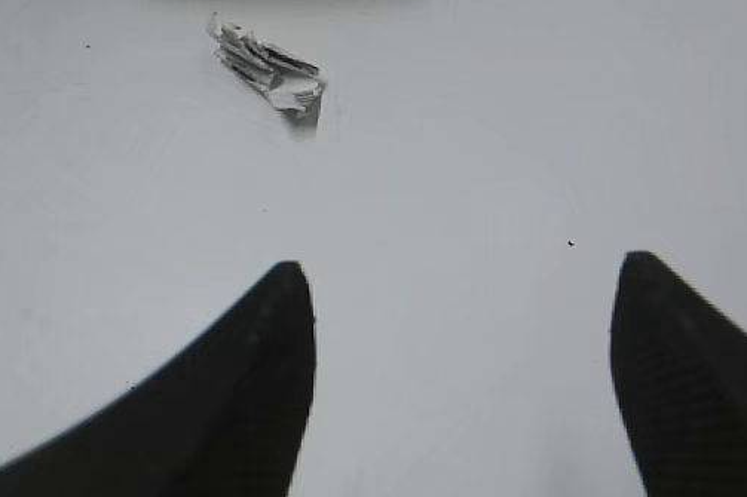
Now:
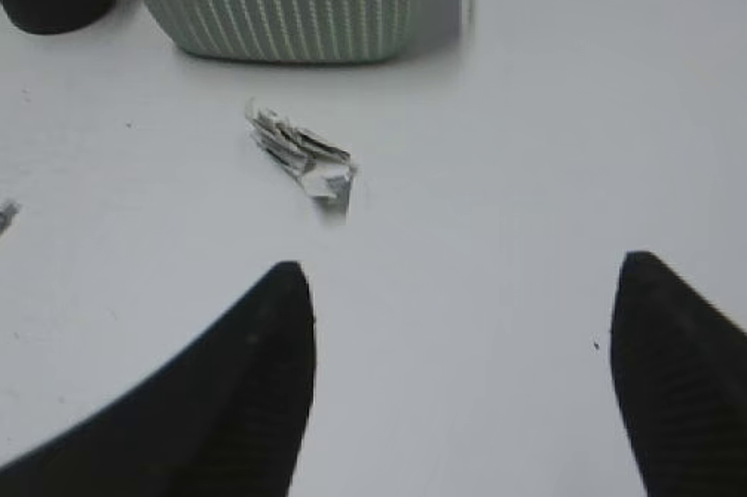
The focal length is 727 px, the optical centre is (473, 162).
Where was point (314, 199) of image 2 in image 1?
[281, 111]
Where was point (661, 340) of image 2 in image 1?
on the gripper
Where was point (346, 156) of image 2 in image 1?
[315, 70]
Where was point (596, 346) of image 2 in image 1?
[572, 249]
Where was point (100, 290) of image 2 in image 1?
[65, 207]
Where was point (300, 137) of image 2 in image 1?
[267, 52]
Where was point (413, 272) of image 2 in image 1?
[387, 183]
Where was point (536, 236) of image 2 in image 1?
[511, 146]
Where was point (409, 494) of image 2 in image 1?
[386, 393]
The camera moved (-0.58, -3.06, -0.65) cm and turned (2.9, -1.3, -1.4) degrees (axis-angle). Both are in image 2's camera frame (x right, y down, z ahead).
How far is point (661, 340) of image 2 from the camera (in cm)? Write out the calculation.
Same point in image 1: it moves with the camera, so can't triangulate
Depth by eye ≈ 9.7 cm
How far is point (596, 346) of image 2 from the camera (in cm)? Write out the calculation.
Same point in image 1: (572, 249)
Lens distortion: small
Without the rotation = (572, 249) rotated by (-2.9, 1.3, 1.4) degrees = (587, 290)
Shift in y = 290 − 346 = -56 px
Pixels from centre = 290 − 162 = 128 px
Depth = (focal length × move down − pixels from centre × move ahead) / shift = (727 × (-3.06) − 128 × (-0.65)) / (-56) = (-2224.62 − (-83.2)) / (-56) = -2141.42 / (-56) = 38.2 cm
